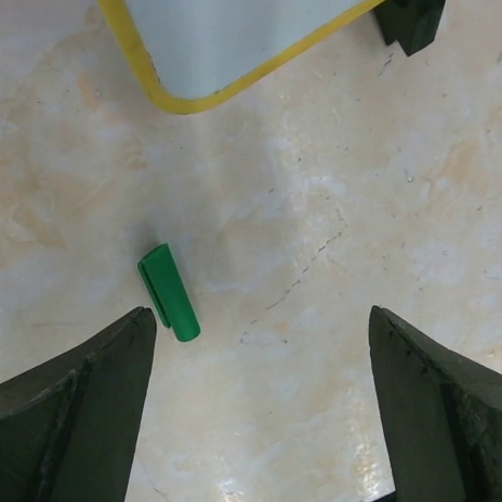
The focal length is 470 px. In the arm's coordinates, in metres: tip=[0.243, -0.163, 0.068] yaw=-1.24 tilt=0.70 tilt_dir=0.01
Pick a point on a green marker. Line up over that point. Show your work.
Green marker: at (159, 273)
Where the gripper would land: (225, 276)
Gap right in the picture ≈ -0.029 m
Gap up in the picture ≈ 0.006 m
Picture right, in the arm's axes = (cos(yaw), sin(yaw)) = (cos(-1.24), sin(-1.24)) = (0.325, -0.946)
Picture up, in the arm's axes = (-sin(yaw), cos(yaw)) = (0.946, 0.325)
Move = gap right × picture right + gap up × picture up = -0.029 × (0.325, -0.946) + 0.006 × (0.946, 0.325) = (-0.004, 0.029) m
Goal = tip + move = (0.243, -0.163) + (-0.004, 0.029) = (0.239, -0.134) m
Length of the move = √((-0.004)² + 0.029²) = 0.029 m
Lined up to begin with (within 0.02 m)? 0.029 ≥ 0.02, so no
